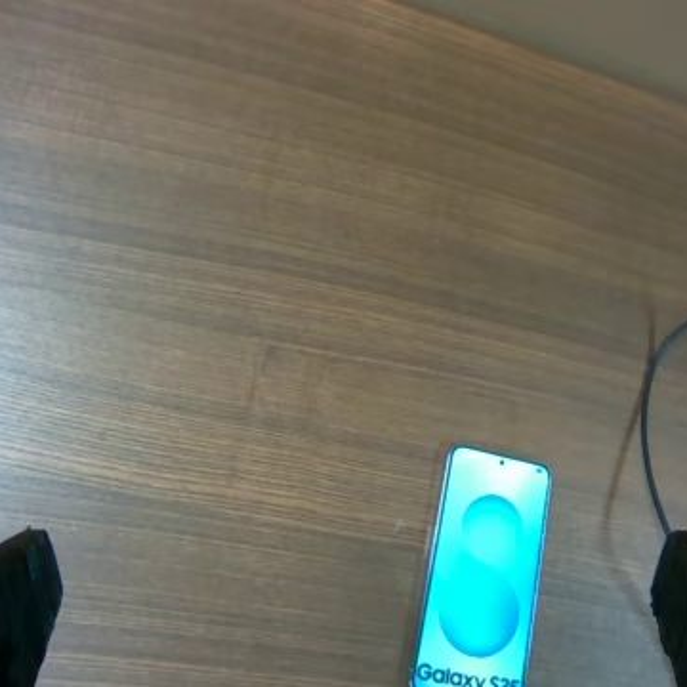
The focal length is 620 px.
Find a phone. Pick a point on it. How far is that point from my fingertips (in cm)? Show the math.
Where the fingertips would meet: pixel (357, 564), depth: about 9.5 cm
Phone: pixel (483, 575), depth: about 37.7 cm
Ahead = object depth - fingertip depth = 37.7 - 9.5 = 28.2 cm
Right of the fingertips: about 7.4 cm
Down from the fingertips: about 10.7 cm
Distance = sqrt(ahead^2 + right^2 + down^2) = sqrt(28.2^2 + 7.4^2 + 10.7^2) = 31.1 cm
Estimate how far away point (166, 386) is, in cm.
36.7
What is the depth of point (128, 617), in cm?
33.3
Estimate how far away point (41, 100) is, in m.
0.391
